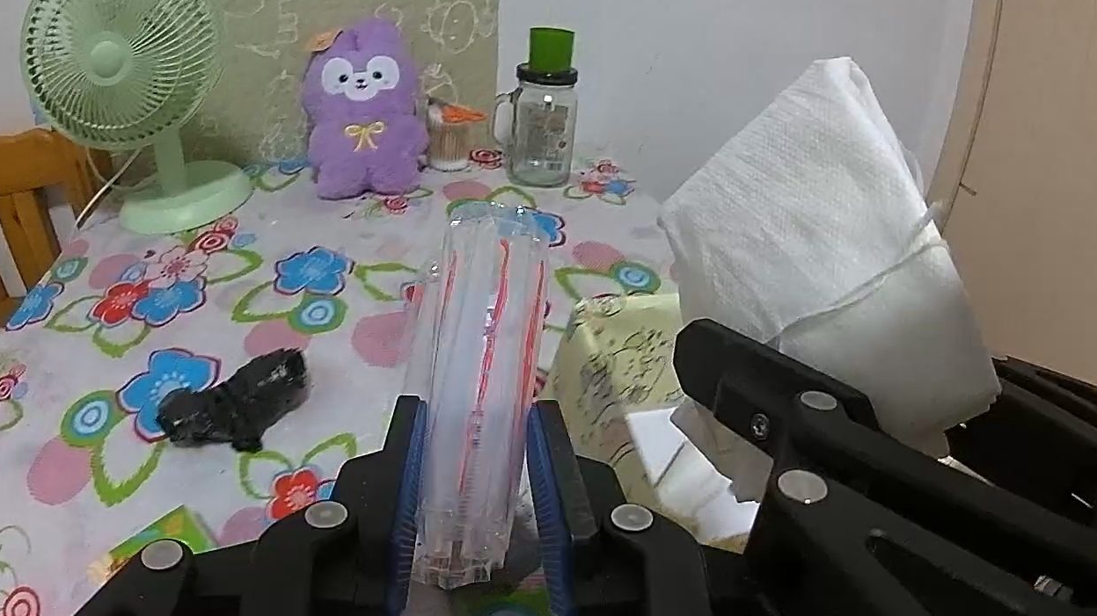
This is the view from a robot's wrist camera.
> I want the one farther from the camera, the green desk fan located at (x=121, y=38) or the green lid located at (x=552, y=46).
The green lid.
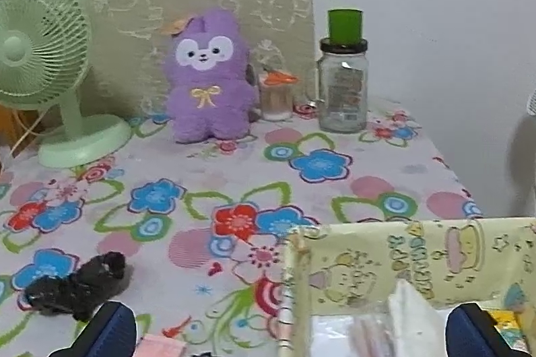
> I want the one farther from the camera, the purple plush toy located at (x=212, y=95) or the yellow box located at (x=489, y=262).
The purple plush toy.
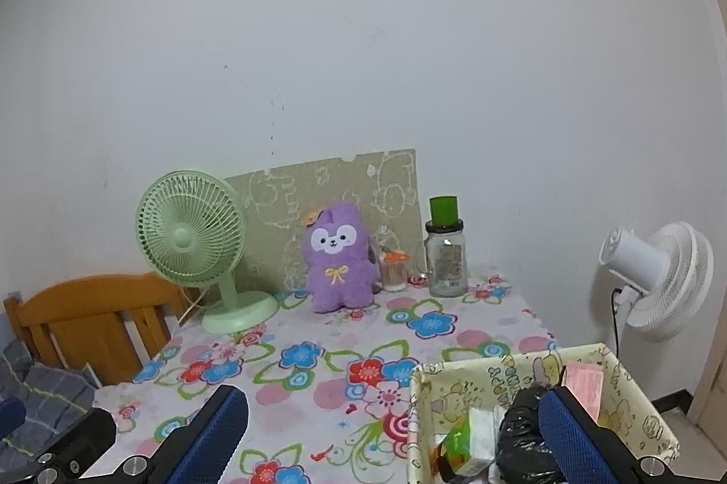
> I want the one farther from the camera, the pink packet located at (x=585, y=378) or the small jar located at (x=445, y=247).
The small jar.
